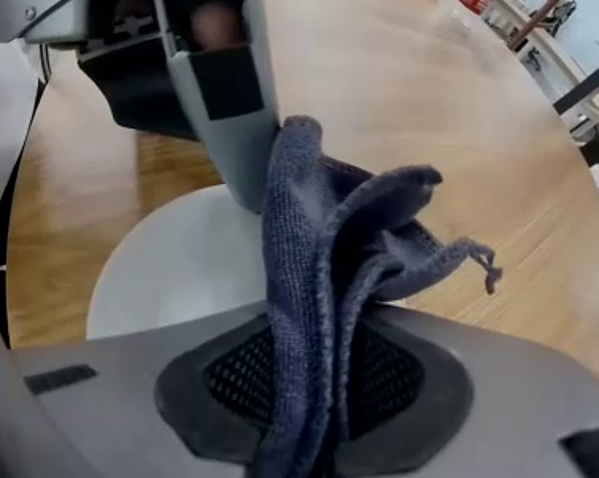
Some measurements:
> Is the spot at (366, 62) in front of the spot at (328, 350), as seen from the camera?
no
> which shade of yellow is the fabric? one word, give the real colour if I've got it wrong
Blue
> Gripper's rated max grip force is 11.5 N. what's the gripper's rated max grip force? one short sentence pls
The gripper's rated max grip force is 11.5 N.
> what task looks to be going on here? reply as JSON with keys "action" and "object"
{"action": "gripping and handling", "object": "cloth"}
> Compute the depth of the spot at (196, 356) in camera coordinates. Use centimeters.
Around 6.8 cm.
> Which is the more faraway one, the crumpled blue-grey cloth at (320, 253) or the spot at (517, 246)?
The spot at (517, 246) is deeper.
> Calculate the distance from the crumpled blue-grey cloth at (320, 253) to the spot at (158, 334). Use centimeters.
My estimate is 6.2 cm.
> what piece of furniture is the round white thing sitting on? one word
Table
